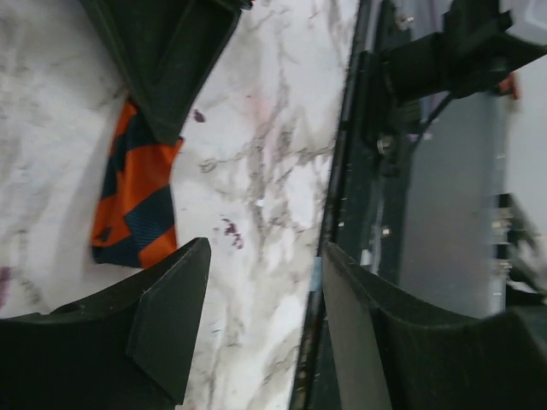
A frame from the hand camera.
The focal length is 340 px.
depth at point (x=121, y=133): 7.2 inches
point (x=38, y=120) camera depth: 6.3 inches
point (x=420, y=68) z-depth: 13.7 inches
point (x=190, y=207) depth value: 8.5 inches
closer: point (x=427, y=388) or point (x=374, y=281): point (x=427, y=388)
point (x=221, y=28) camera depth: 6.5 inches
spatial distance point (x=427, y=388) to point (x=420, y=68): 14.5 inches
